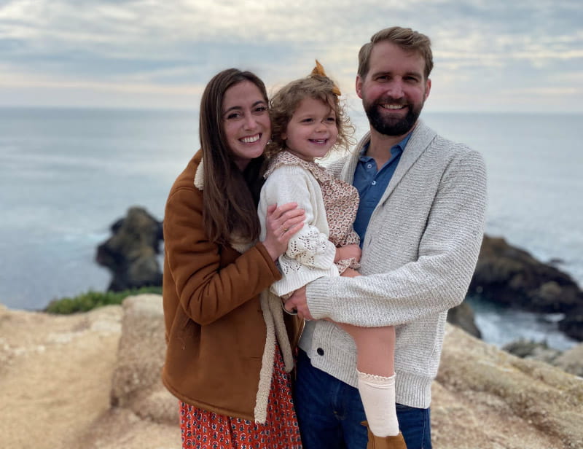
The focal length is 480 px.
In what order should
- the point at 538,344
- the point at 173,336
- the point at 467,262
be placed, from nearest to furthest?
the point at 467,262, the point at 173,336, the point at 538,344

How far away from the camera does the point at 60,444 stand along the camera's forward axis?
5184 millimetres

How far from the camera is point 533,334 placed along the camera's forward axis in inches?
600

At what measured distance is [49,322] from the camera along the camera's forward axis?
8438 millimetres

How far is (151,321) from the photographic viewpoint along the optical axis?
6660mm

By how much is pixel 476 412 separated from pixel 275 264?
346 cm

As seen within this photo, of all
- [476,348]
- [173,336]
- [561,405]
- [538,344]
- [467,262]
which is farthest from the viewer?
[538,344]

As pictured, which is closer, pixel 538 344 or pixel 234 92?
pixel 234 92

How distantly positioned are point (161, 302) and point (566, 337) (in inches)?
522

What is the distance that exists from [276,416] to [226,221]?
1.28 meters

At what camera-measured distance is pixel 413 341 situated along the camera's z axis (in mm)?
2457

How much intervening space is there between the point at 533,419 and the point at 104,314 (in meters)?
7.03

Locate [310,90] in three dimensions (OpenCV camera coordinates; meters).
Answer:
(0.11, -0.78, 2.78)

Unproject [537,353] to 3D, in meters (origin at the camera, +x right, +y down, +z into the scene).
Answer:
(4.66, 2.44, 9.07)

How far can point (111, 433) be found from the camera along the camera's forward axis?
5164 millimetres

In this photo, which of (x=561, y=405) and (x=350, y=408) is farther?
(x=561, y=405)

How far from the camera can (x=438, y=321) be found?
2521 mm

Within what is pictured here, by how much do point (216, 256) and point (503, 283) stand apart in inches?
714

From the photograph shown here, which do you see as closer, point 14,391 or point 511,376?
point 511,376

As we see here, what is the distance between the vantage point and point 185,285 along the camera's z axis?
243 centimetres

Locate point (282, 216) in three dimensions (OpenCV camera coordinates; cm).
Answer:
(-5, -4, 243)

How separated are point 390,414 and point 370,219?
1.01m

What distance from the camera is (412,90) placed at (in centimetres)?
270
